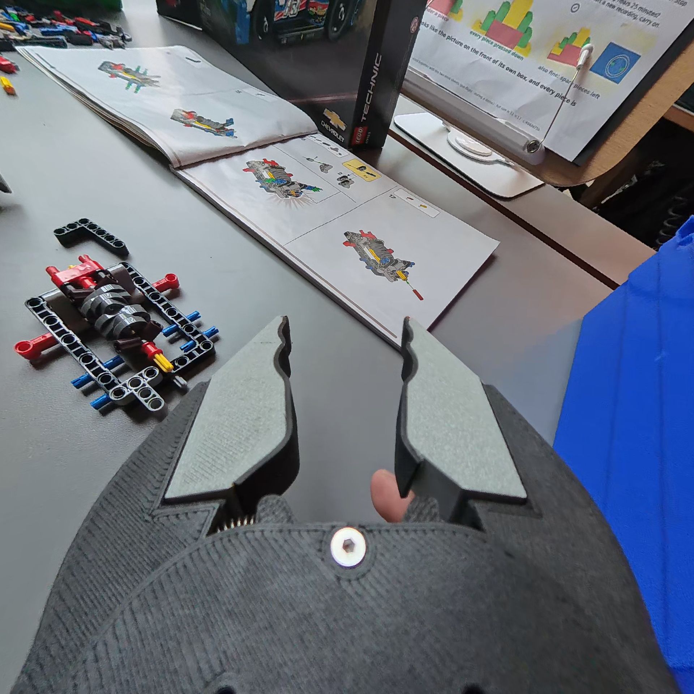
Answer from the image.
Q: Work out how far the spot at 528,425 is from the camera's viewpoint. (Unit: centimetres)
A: 7.8 cm
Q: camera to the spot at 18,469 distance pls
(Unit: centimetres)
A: 13.1 cm
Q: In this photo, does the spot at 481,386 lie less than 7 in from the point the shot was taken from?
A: yep
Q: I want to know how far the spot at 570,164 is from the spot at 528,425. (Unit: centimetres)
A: 37.0 cm
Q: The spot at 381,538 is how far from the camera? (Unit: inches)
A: 2.0 in
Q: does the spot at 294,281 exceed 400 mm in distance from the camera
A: nope
